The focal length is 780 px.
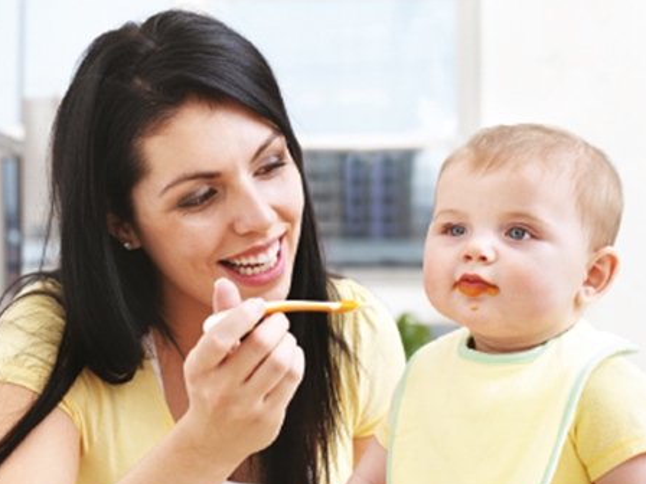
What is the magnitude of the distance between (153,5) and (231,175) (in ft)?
7.92

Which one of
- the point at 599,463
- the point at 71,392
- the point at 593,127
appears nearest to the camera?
the point at 599,463

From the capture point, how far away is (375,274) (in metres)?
3.10

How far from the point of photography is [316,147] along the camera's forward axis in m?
3.10

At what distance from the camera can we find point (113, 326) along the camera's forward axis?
108 cm

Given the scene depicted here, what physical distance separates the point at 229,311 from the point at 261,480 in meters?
0.53

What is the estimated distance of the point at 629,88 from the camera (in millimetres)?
2805

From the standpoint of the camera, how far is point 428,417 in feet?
2.92

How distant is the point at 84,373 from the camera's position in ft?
3.63

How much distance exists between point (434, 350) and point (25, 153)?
7.68ft

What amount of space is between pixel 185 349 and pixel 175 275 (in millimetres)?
193

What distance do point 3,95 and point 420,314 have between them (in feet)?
6.22

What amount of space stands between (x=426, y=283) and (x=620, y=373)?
22 centimetres

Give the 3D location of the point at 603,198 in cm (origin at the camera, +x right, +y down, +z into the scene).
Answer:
(30, -5, 83)

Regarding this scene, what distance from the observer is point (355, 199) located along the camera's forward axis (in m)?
3.11

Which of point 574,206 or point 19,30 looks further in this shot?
point 19,30

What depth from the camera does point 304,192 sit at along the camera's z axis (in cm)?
121

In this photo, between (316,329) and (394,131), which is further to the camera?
(394,131)

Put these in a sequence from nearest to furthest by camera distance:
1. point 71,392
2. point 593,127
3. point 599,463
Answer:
point 599,463, point 71,392, point 593,127

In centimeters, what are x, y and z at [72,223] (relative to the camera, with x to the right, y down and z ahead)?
(-35, -3, 109)

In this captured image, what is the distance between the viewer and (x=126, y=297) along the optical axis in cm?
116

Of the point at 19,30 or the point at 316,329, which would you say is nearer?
the point at 316,329

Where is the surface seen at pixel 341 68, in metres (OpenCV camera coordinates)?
(0.07, -0.69, 3.10)
